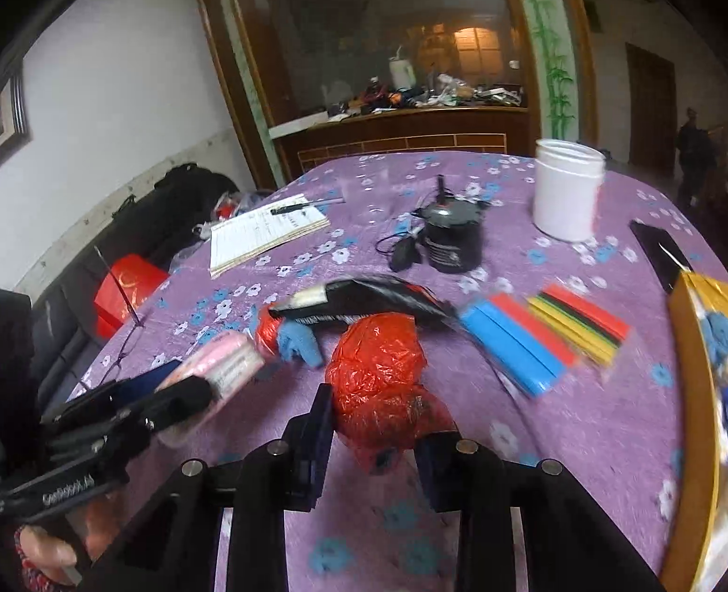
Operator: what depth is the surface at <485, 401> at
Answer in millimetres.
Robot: It's roughly 160 millimetres from the lens.
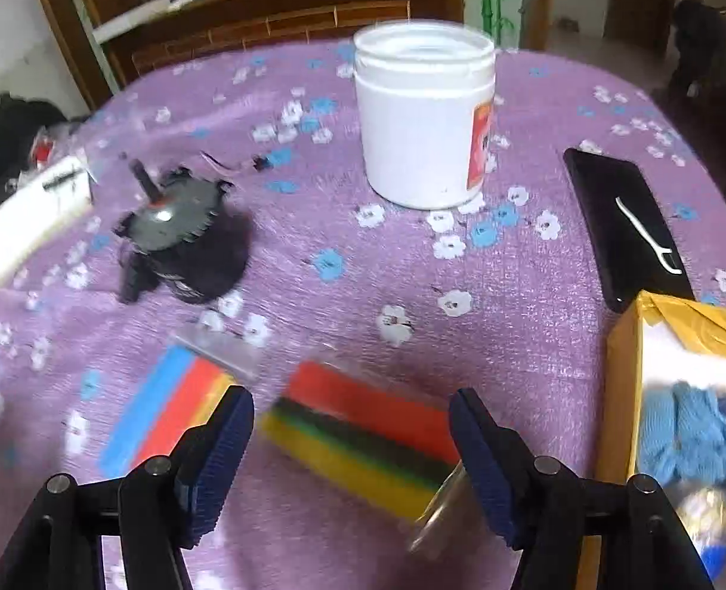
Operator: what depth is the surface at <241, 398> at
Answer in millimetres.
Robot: It's roughly 107 millimetres from the lens.
